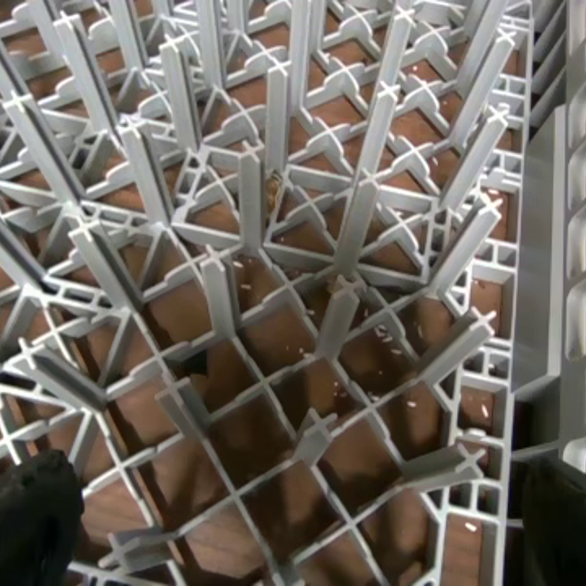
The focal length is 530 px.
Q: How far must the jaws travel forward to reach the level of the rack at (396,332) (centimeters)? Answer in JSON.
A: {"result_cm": 17.3}
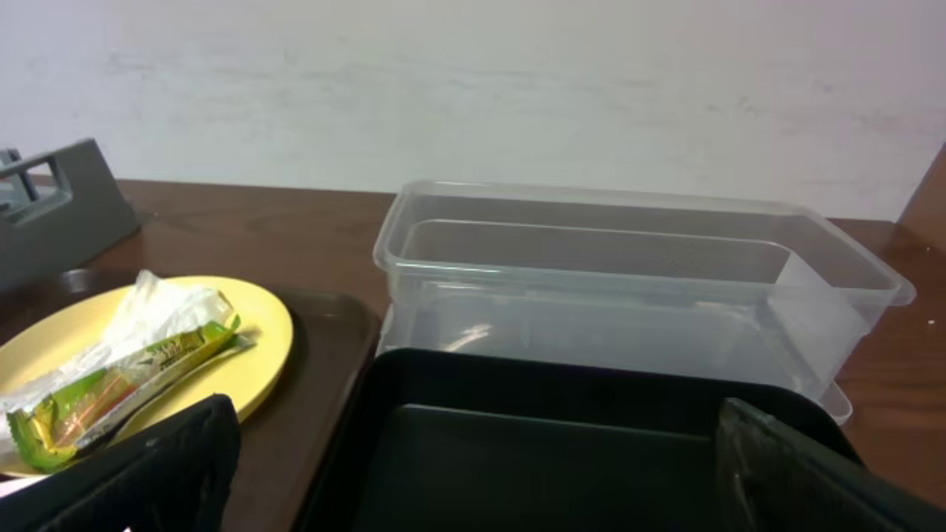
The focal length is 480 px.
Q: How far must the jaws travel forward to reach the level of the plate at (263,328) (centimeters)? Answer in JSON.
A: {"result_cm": 23.0}
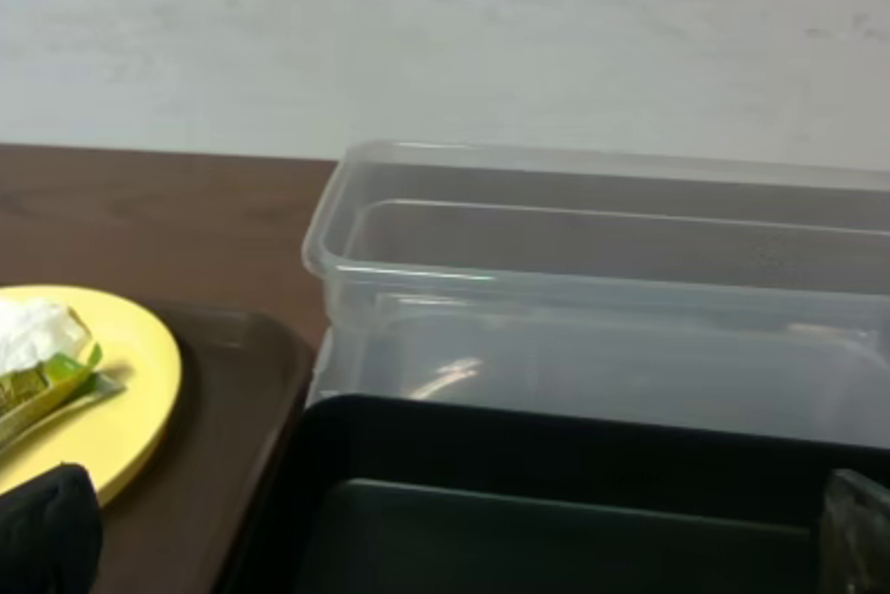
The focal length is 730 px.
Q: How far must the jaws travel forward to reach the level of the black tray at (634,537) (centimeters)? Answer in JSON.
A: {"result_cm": 15.2}
